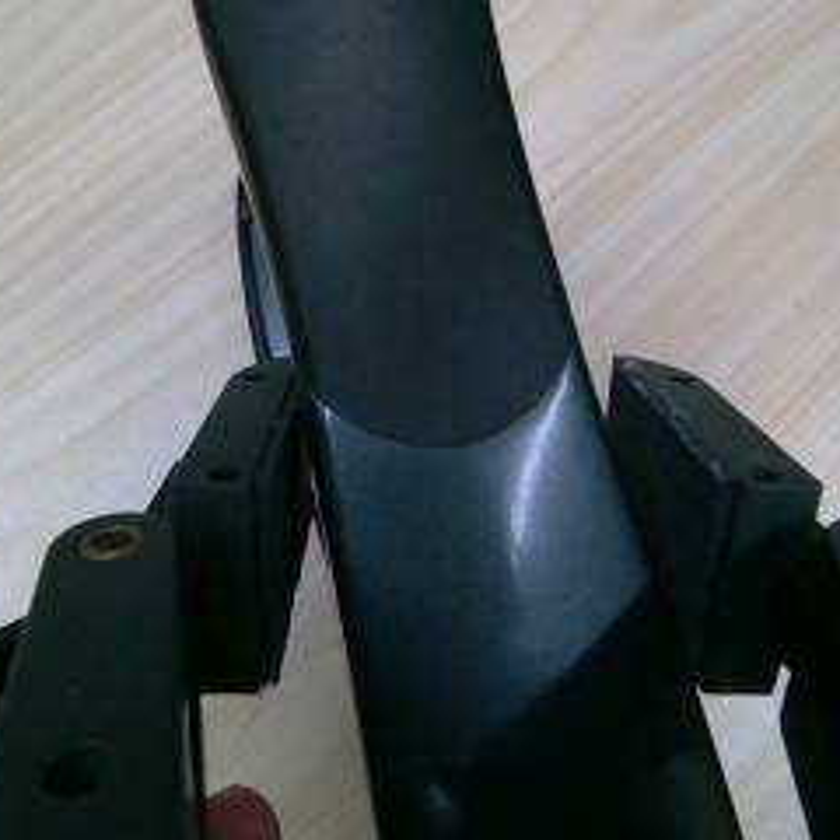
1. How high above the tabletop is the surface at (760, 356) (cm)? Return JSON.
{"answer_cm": 0.0}
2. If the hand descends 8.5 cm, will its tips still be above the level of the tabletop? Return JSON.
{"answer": false}
